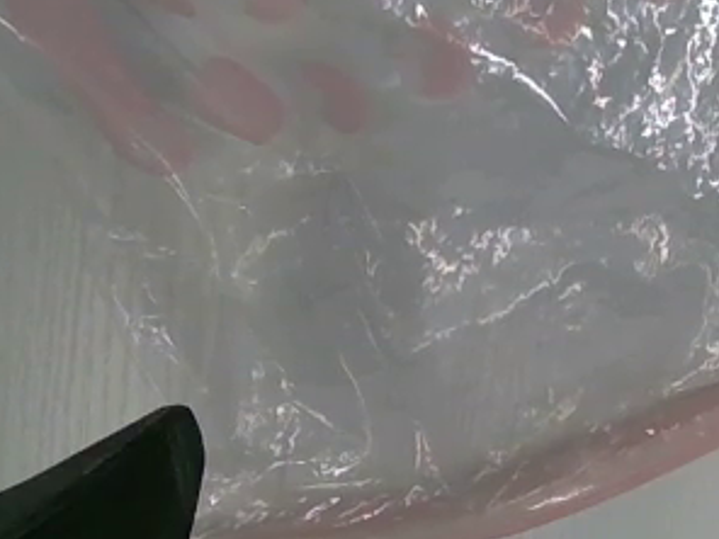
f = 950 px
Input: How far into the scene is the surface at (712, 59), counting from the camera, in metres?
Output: 0.315
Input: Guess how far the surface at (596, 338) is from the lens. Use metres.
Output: 0.316
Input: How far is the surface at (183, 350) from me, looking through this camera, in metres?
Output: 0.309
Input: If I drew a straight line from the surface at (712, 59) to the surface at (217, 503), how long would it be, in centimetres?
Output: 22.3
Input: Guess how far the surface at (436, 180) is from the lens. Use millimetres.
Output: 311
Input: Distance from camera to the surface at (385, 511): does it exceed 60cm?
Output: no
